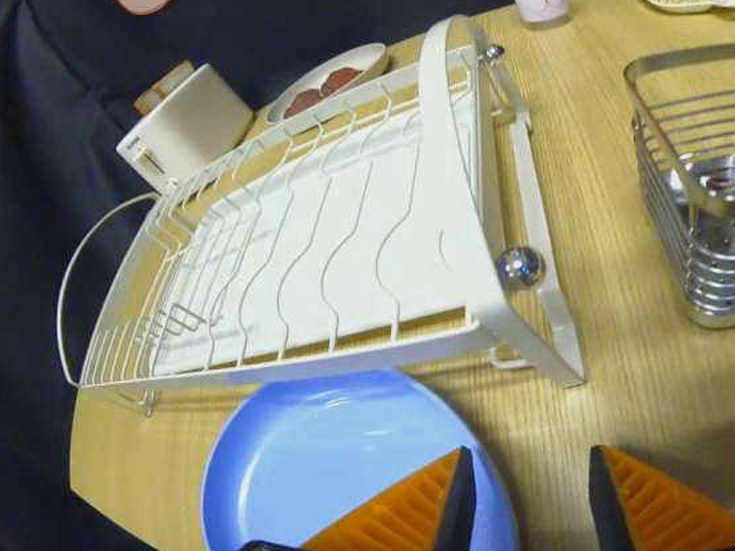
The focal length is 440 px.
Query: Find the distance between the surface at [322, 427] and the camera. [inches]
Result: 9.0
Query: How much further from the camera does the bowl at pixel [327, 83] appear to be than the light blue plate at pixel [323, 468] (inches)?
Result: 14.0
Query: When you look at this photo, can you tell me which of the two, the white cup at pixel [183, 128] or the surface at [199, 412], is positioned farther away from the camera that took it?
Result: white cup at pixel [183, 128]
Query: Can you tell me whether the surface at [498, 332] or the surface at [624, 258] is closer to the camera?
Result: surface at [498, 332]
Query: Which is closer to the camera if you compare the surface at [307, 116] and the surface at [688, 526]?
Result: surface at [688, 526]
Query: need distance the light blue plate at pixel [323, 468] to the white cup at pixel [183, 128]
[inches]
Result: 22.2
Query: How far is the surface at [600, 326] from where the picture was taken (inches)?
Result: 7.0
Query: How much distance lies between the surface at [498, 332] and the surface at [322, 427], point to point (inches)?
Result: 5.8
